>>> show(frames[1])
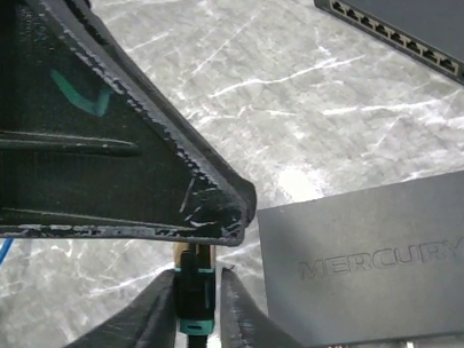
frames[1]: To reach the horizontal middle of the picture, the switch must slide left.
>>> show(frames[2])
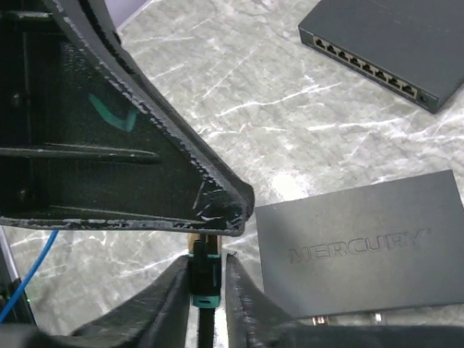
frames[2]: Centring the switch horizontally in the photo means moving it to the left.
